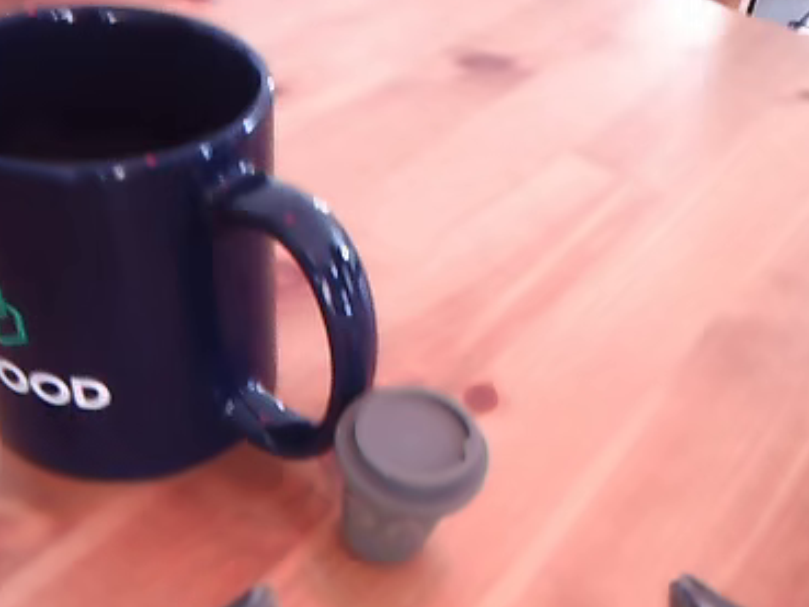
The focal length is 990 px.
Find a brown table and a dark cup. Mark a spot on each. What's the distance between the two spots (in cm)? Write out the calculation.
Brown table: pixel (775, 364), depth ≈ 32.4 cm
Dark cup: pixel (97, 255), depth ≈ 21.2 cm
Difference across the image ≈ 18.5 cm
Depth difference = 32.4 − 21.2 = 11.2 cm
Straight-line distance = √(difference across the image² + depth difference²) = √(18.5² + 11.2²) = 21.6 cm
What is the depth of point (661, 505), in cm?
27.4
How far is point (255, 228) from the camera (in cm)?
21.7
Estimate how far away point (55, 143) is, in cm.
26.9
